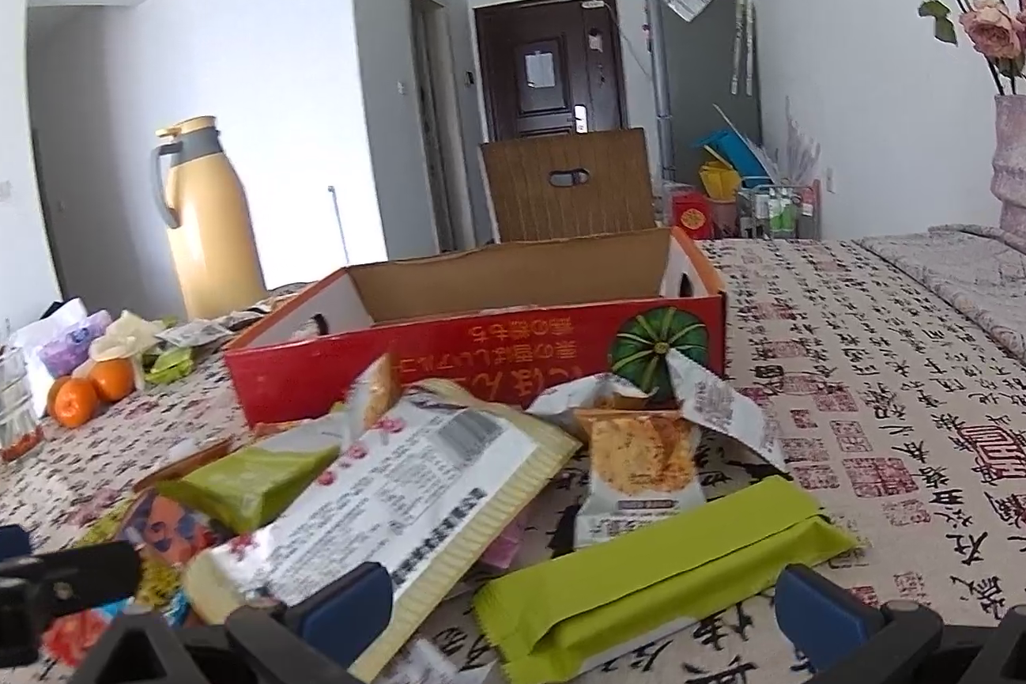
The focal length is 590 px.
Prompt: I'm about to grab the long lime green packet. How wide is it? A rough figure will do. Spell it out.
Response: Four centimetres

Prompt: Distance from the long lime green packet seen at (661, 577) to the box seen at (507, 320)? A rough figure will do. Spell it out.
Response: Eighteen centimetres

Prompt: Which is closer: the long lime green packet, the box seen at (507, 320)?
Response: The long lime green packet

